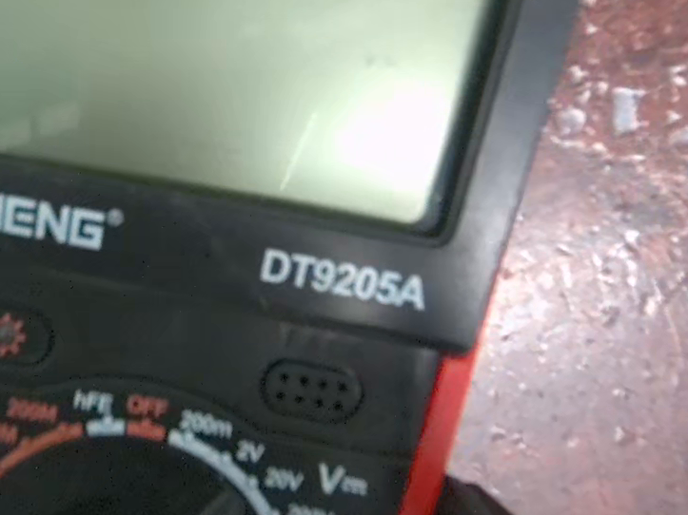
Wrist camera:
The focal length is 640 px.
**What's the camera's distance to pixel column 168, row 298? A rough figure will do. Answer in a sentence.**
Pixel column 168, row 298 sits about 8cm away.

**Checking: how far is pixel column 168, row 298 from pixel column 127, row 136? A rough figure will do. Tell me briefly.**
Around 2cm.

**In this picture, how far from the camera is pixel column 253, row 411? A rough figure will do. Answer in a sentence.**
The depth is 9cm.

**How far off is pixel column 55, row 235 from whoever took this picture? A rough figure will do. Tell me briefly.**
7cm.

